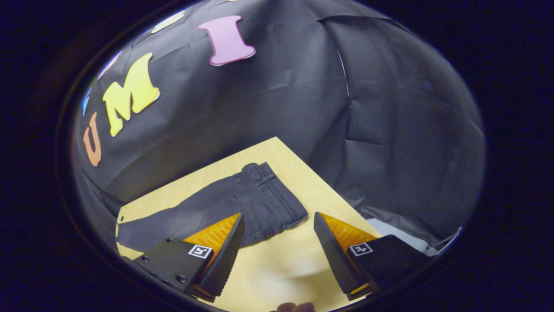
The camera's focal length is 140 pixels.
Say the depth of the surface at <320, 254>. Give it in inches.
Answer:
approx. 5.9 inches
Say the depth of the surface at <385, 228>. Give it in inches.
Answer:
approx. 24.2 inches
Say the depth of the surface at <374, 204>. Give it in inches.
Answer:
approx. 29.0 inches
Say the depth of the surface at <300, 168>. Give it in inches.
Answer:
approx. 13.0 inches
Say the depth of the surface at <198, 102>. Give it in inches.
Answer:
approx. 14.7 inches
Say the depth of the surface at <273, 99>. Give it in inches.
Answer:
approx. 19.1 inches
